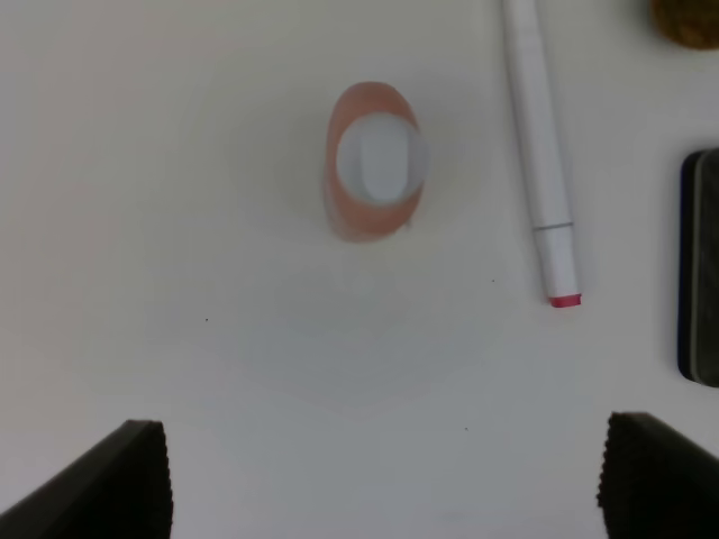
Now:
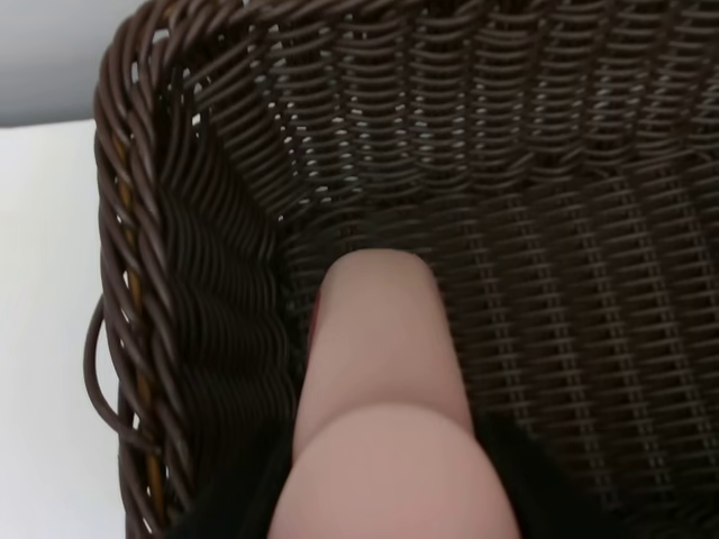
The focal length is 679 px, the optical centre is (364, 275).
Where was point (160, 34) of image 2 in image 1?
out of view
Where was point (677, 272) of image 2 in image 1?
out of view
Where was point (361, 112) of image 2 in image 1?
out of view
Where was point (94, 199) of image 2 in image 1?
out of view
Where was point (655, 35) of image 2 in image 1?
out of view
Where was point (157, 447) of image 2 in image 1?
out of view
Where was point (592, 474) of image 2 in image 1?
on the gripper
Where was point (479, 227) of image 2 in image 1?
out of view
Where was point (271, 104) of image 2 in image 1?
out of view
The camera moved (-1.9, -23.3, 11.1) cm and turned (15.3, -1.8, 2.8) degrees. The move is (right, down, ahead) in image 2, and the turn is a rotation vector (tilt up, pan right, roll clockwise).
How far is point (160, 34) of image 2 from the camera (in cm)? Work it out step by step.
In image 1: out of view, so can't triangulate
Depth by eye ≈ 17.9 cm
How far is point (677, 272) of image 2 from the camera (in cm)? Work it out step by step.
In image 1: out of view, so can't triangulate
Depth by eye ≈ 25.9 cm
